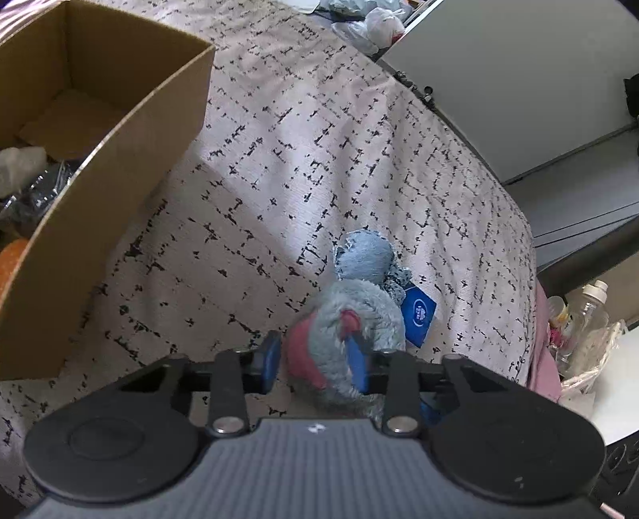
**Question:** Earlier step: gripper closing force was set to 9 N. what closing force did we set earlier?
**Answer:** 9 N

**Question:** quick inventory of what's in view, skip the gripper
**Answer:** open carton, fluffy grey-and-pink item, blue knitted-looking bundle, blue packet, patterned sheet, clear bottle

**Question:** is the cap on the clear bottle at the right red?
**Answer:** no, it's white

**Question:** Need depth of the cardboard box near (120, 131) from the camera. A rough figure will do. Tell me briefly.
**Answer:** The cardboard box near (120, 131) lies at roughly 0.09 m from the camera.

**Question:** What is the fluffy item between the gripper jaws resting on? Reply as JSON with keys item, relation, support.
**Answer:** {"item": "fluffy item", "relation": "on", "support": "patterned sheet"}

